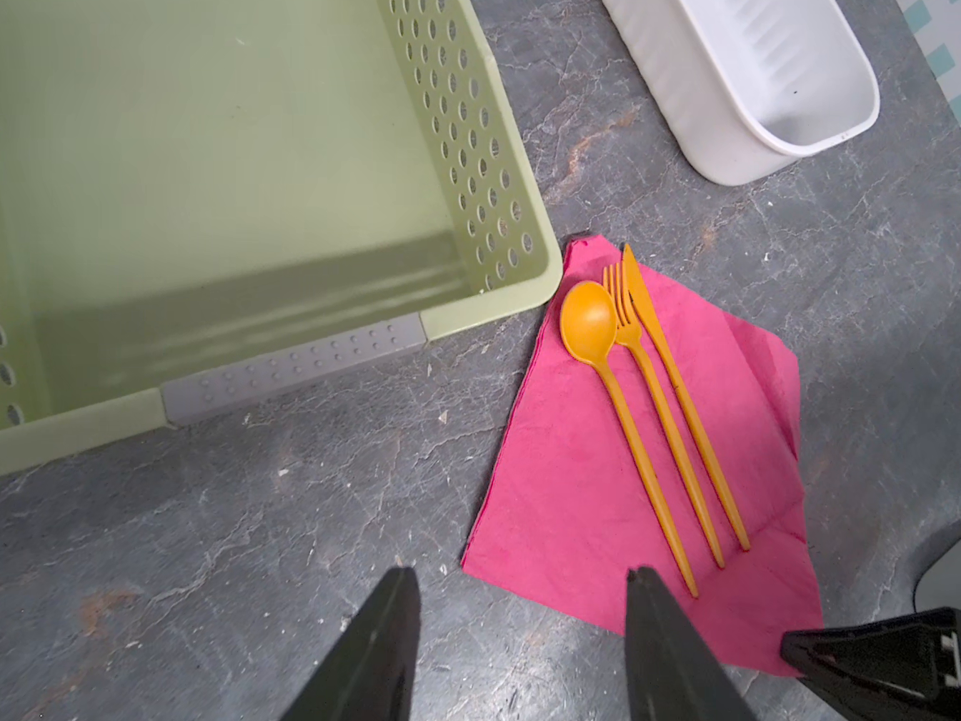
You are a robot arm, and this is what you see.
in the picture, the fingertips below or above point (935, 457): below
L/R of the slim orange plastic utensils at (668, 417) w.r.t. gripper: right
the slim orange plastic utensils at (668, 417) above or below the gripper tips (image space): above
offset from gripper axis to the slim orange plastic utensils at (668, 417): 0.093 meters to the right; 0.089 meters down
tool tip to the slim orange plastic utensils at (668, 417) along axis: 0.173 meters
